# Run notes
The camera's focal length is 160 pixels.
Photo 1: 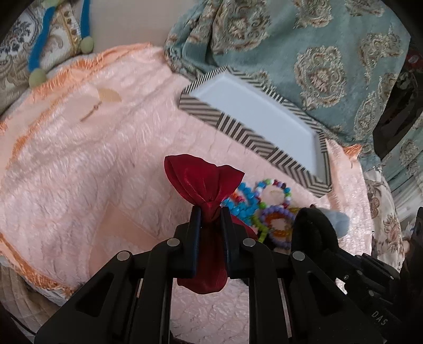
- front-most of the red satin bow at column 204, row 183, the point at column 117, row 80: The red satin bow at column 204, row 183.
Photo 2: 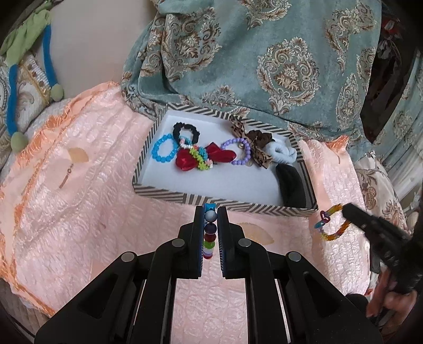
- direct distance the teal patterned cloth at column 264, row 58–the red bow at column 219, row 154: 31.8 centimetres.
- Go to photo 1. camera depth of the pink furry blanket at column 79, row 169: 13.8 centimetres.
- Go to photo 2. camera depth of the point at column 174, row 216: 23.4 centimetres.
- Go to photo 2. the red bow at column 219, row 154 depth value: 29.2 centimetres.
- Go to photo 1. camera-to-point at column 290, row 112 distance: 37.8 centimetres.
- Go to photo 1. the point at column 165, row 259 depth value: 6.5 centimetres.
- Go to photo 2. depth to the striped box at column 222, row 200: 22.9 centimetres.
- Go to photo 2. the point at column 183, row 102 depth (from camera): 40.1 centimetres.
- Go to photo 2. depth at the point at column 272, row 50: 33.4 centimetres.
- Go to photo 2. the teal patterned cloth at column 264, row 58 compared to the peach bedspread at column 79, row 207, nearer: The peach bedspread.
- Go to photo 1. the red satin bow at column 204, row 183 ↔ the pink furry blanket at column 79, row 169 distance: 13.9 centimetres.
